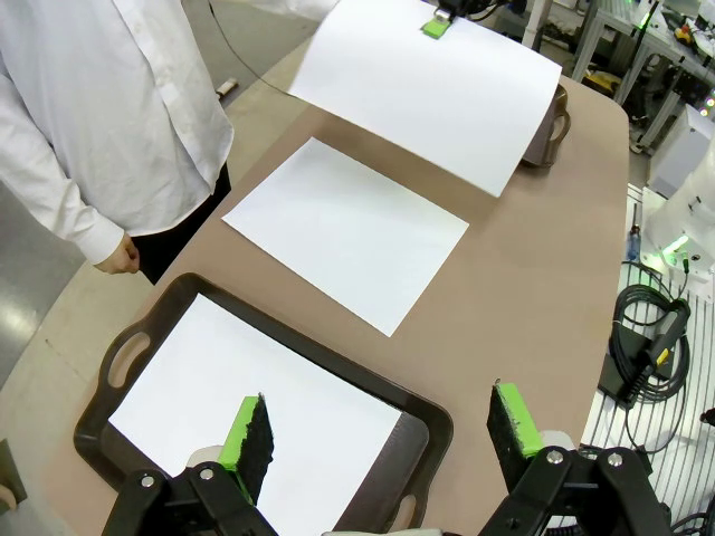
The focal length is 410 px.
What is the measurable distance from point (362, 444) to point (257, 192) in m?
0.387

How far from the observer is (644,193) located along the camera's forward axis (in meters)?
0.789

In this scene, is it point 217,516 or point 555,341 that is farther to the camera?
point 555,341

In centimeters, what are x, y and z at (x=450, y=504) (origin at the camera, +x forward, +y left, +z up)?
(39.9, -10.6, -26.2)

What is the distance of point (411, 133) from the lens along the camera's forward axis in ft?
1.521

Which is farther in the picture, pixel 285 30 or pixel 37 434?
pixel 285 30

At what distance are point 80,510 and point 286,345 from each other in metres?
0.363

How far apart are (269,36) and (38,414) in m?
2.274

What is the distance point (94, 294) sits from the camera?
4.496ft

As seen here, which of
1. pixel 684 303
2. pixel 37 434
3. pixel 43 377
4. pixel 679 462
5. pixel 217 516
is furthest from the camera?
pixel 43 377

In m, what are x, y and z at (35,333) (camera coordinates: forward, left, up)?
(1.276, 1.329, -0.246)

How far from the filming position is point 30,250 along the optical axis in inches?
57.06

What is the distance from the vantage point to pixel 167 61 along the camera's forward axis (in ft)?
1.658

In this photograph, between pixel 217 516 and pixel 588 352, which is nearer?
pixel 217 516

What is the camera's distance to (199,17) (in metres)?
2.120

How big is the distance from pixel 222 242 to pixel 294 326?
164mm

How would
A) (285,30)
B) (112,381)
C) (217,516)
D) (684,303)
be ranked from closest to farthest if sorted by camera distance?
(217,516)
(112,381)
(684,303)
(285,30)

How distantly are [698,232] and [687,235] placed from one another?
29mm

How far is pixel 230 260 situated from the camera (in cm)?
53.2

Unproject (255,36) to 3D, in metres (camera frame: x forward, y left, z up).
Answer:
(2.057, 0.606, 1.408)

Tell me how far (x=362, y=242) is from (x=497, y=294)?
0.198 m

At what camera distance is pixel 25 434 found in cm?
108.4

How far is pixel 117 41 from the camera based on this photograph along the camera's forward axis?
420 millimetres
